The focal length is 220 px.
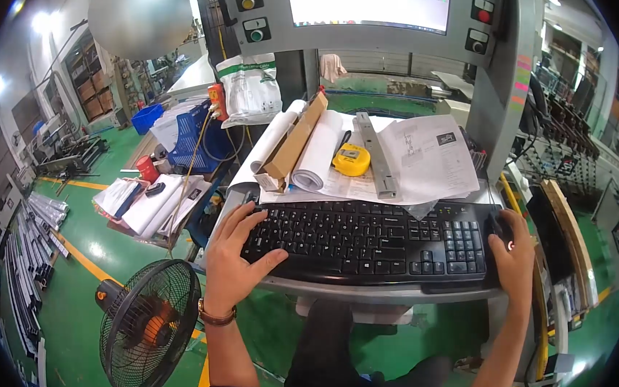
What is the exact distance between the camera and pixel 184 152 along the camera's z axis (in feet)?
3.083

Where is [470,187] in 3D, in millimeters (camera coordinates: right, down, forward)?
(252, -10, 283)

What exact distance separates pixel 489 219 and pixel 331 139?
0.359 m

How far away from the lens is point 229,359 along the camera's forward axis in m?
0.288

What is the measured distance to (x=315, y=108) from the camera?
0.496 metres

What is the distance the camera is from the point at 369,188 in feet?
1.264

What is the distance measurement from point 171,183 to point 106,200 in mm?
493

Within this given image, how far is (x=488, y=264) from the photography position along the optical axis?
266mm

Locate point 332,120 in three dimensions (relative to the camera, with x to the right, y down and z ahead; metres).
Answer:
(0.052, -0.162, 0.474)

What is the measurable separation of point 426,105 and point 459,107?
257.3 centimetres

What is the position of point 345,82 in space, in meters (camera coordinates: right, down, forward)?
(0.622, -1.938, 3.510)

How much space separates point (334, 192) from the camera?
0.384 meters

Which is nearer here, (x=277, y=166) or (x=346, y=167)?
(x=277, y=166)

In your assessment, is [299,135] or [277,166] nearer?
[277,166]

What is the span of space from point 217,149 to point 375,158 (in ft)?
2.584

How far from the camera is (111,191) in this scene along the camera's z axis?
2.866 feet

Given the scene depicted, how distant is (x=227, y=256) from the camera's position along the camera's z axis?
0.933ft

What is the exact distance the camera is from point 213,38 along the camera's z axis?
24.63 inches

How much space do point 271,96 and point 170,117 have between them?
0.500m

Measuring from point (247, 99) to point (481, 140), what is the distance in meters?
0.734
